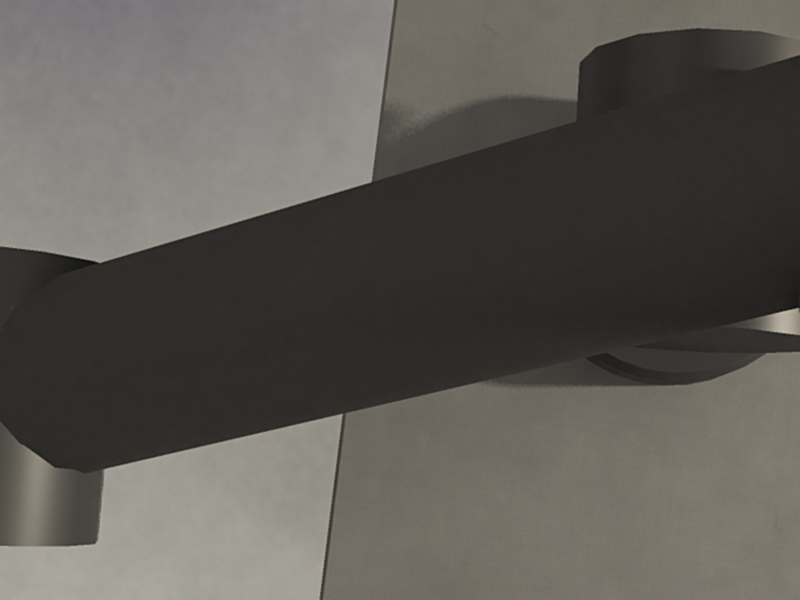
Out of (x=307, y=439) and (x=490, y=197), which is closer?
(x=490, y=197)

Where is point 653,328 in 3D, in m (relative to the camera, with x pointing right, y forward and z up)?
(0.082, 0.440, -0.009)

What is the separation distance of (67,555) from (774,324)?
45.44 inches

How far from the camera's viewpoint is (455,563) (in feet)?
2.12

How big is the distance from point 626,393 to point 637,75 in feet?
0.61

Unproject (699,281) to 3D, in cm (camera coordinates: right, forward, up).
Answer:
(9.3, 42.1, 0.6)

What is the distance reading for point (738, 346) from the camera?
55.8 centimetres

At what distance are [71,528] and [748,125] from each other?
296 millimetres

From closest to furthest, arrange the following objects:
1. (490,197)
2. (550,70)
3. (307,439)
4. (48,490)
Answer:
(490,197) < (48,490) < (550,70) < (307,439)

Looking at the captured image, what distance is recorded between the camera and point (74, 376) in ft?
1.62

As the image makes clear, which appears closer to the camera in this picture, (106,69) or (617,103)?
(617,103)

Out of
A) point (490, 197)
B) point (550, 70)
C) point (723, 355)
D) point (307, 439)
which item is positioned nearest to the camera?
point (490, 197)

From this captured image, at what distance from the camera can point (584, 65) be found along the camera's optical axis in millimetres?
553

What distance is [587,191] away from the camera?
425 millimetres

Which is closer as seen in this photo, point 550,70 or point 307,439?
point 550,70

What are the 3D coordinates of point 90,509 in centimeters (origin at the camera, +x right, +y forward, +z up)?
(-12.3, 54.1, -8.3)

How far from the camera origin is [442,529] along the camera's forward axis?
0.65 metres

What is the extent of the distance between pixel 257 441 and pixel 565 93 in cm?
90.2

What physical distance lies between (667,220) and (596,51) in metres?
0.14

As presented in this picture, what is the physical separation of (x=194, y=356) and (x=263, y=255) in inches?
1.70

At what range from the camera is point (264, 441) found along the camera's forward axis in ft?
4.92

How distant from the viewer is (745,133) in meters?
0.41

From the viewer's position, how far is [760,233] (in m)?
0.41
